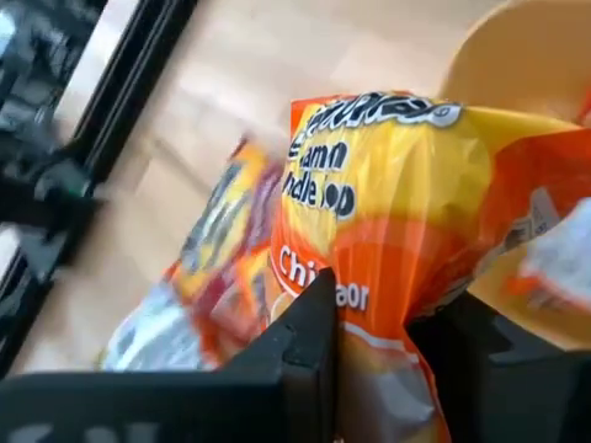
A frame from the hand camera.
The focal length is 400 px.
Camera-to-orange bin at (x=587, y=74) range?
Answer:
About 178 mm.
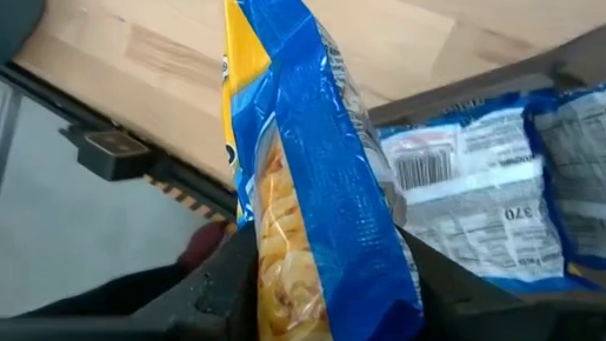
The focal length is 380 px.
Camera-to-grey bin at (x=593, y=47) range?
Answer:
About 241 mm.
